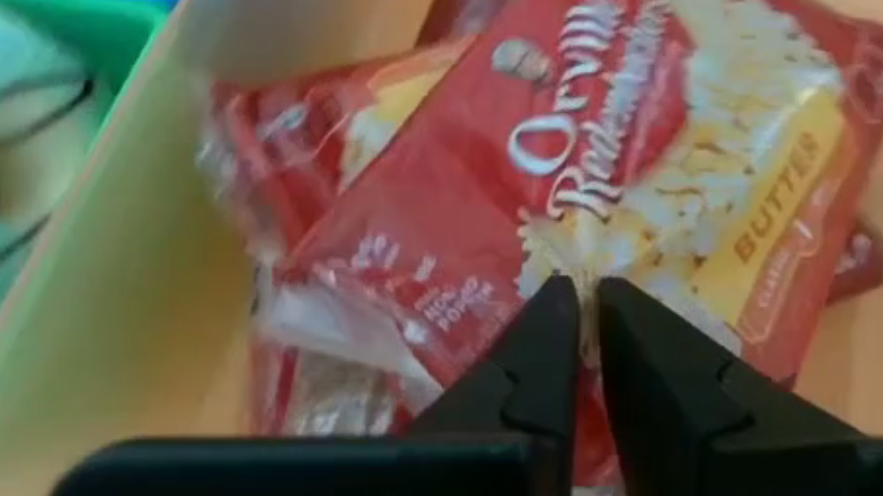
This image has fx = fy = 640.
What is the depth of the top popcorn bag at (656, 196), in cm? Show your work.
Real size ≈ 10.0 cm
Endpoints: (469, 44), (814, 326)
Size in the image = √((814 - 469)² + (326 - 44)²) = 446 px
Distance = focal length · real size / size in the image = 640 · 10.0 / 446 = 14.3 cm
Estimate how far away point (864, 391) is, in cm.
16.5
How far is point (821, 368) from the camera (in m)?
0.167
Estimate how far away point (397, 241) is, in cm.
12.3
